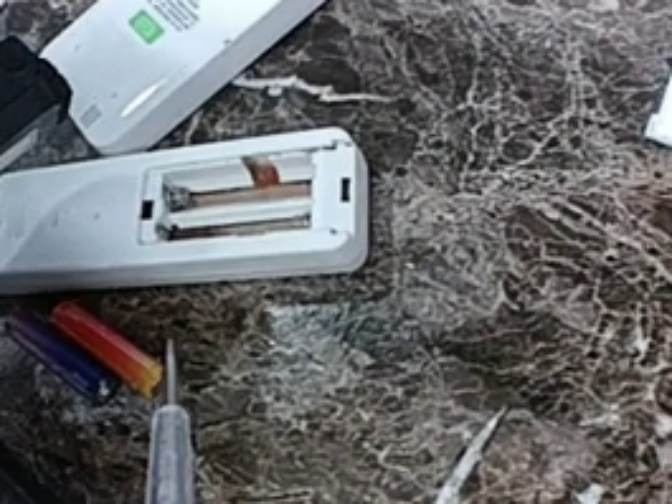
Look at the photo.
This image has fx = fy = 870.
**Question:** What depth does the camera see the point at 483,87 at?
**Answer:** 0.246 metres.

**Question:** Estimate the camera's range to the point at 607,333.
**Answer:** 0.212 metres.

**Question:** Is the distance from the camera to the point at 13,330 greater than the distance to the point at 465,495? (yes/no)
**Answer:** Yes.

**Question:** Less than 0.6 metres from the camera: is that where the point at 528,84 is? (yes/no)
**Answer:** Yes.

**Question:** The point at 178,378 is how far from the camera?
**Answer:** 0.240 metres.

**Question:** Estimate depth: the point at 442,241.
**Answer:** 0.233 metres.

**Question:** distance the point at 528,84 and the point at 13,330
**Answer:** 0.170 metres.

